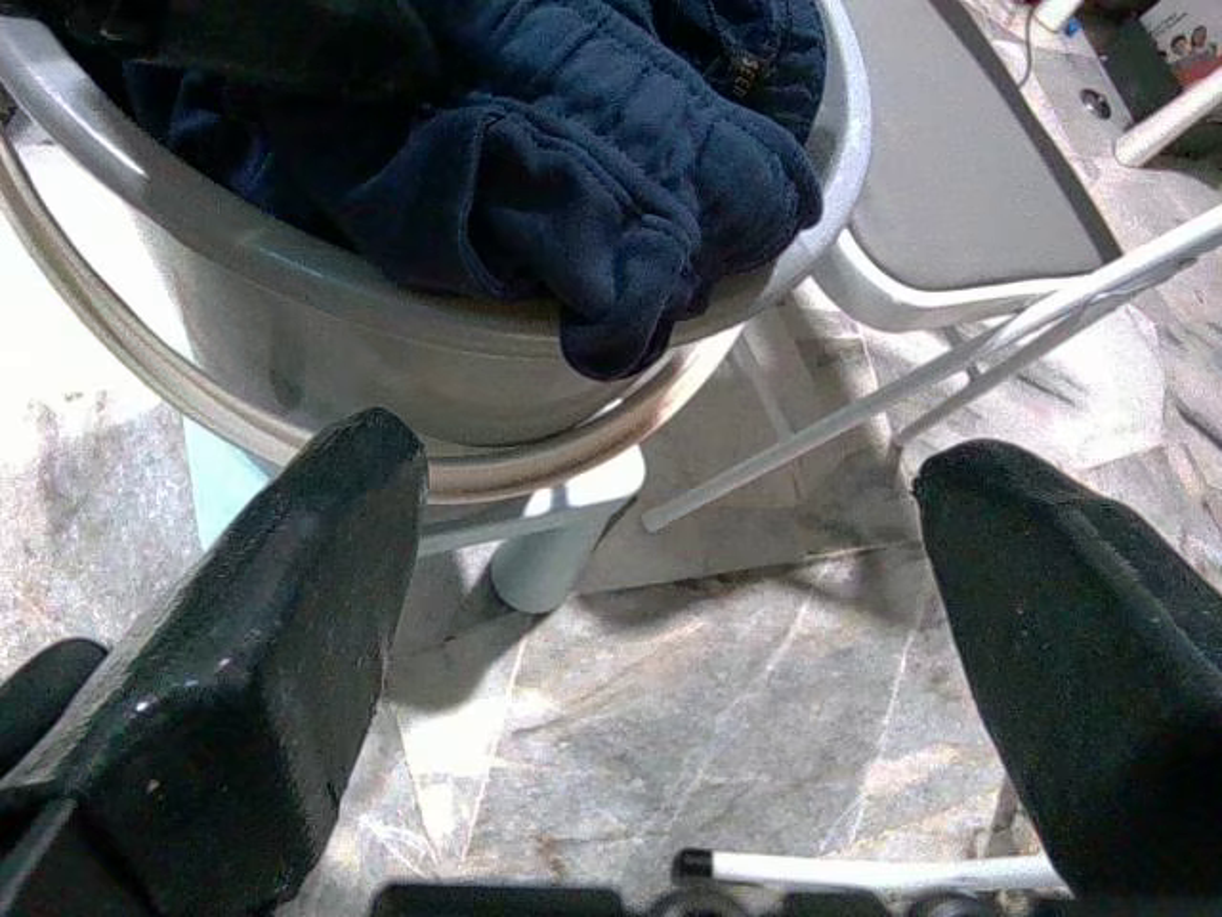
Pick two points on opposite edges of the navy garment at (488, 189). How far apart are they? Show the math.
Physical size ≈ 16.0 cm
Edge pixels: (231, 189), (818, 189)
Apparent size = 818 - 231 = 587 px
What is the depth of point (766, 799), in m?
0.830
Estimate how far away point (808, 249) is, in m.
0.286
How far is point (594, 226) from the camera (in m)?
0.184
